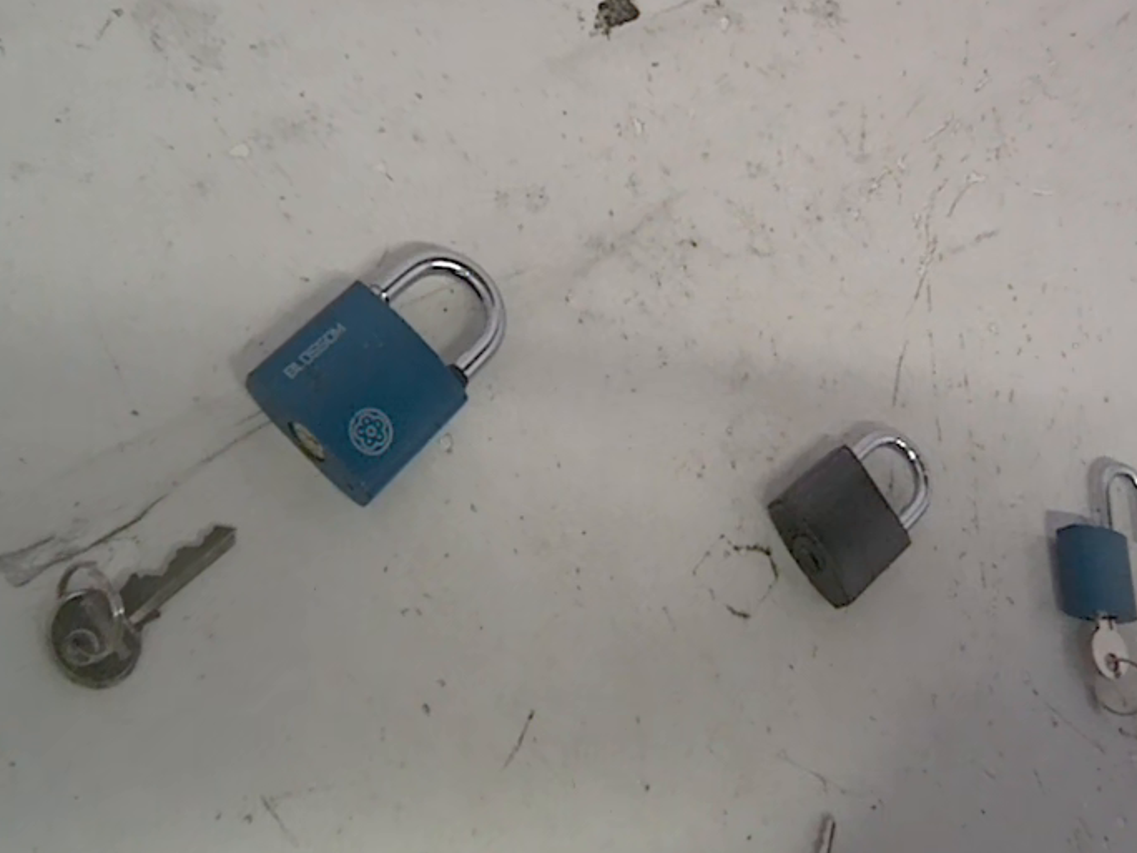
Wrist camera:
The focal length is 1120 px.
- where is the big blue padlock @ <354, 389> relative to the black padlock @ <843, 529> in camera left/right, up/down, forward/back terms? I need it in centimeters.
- left by 12.0 centimetres, up by 3.3 centimetres, back by 4.5 centimetres
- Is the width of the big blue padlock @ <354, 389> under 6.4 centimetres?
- yes
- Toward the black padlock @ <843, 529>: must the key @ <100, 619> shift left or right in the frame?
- right
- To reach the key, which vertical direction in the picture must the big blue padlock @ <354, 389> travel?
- down
